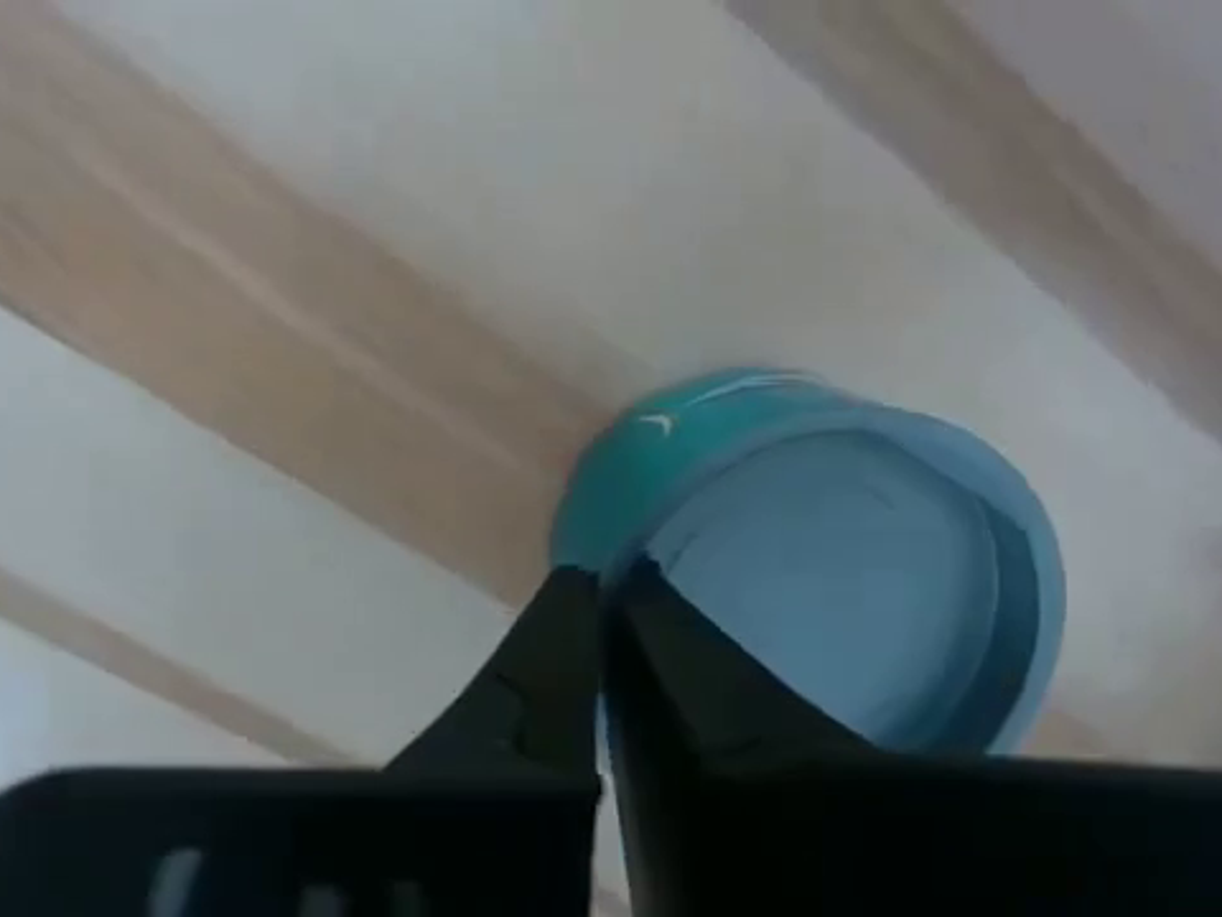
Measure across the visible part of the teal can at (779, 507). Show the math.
Real size ≈ 8.4 cm
Edges: (619, 418), (1055, 661)
Size in pixels = √((1055 − 619)² + (661 − 418)²) = 499 px
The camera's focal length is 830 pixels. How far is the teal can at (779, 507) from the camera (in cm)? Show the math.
Depth = focal length × real size ÷ size in pixels = 830 × 8.4 ÷ 499 = 14.0 cm
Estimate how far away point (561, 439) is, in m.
0.130
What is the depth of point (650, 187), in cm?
12.0
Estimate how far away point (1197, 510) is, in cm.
13.9
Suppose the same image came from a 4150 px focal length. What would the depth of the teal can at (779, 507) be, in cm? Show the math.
Depth = focal length × real size ÷ size in pixels = 4150 × 8.4 ÷ 499 = 69.9 cm
